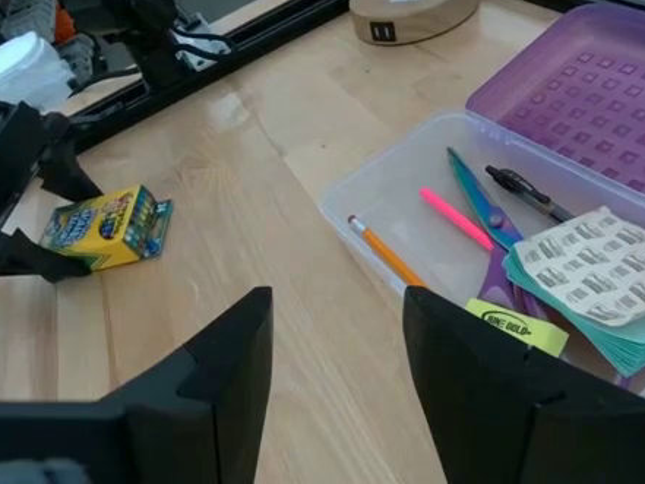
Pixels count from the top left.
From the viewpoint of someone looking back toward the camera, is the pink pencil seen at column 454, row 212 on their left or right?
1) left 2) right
1)
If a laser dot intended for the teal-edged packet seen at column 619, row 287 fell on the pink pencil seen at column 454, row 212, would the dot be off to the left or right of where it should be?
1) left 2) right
1)
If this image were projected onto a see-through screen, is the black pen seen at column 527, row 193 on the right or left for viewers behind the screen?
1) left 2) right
1)
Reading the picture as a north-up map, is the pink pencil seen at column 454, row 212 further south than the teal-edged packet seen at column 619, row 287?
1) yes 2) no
2)
